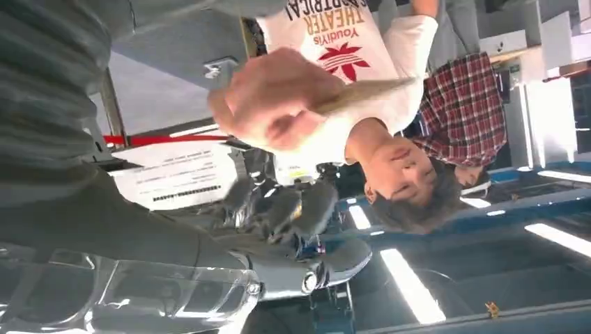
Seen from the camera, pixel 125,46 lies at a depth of 2.51m.
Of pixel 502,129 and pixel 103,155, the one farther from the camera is pixel 502,129.
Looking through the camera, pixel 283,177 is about 2.02m away.
